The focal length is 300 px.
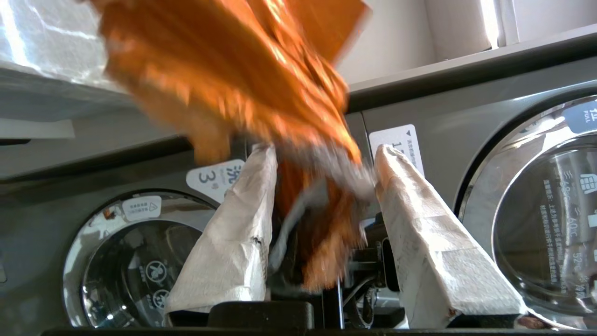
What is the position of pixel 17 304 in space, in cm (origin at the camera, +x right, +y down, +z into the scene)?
(-70.4, 33.2, 77.1)

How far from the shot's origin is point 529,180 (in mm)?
520

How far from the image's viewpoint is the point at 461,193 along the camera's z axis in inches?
20.90

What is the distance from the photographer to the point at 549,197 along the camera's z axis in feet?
1.719

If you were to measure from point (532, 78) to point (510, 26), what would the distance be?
0.311 feet

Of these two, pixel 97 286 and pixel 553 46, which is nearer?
pixel 553 46

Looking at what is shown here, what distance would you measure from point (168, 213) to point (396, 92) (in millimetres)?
558

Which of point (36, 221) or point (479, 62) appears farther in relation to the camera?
point (36, 221)

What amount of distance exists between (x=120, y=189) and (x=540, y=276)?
90.1 cm

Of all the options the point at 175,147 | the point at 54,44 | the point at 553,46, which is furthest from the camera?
the point at 175,147

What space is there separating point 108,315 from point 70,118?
48.2 cm

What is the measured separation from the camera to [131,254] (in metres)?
0.762

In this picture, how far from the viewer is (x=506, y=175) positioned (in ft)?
1.692

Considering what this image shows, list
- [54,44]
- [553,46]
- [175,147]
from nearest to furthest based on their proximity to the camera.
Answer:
1. [54,44]
2. [553,46]
3. [175,147]

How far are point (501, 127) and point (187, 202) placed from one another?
25.34 inches

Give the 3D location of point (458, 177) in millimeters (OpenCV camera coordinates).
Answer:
(280, 8, 531)

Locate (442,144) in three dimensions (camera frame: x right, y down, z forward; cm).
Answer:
(25.5, -5.0, 53.5)

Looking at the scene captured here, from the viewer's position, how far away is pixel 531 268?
0.561 meters

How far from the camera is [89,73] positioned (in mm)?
253

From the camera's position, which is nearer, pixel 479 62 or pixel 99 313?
pixel 479 62

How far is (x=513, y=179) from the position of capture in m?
0.514

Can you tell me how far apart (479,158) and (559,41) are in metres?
0.216

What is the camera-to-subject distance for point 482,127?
523 millimetres
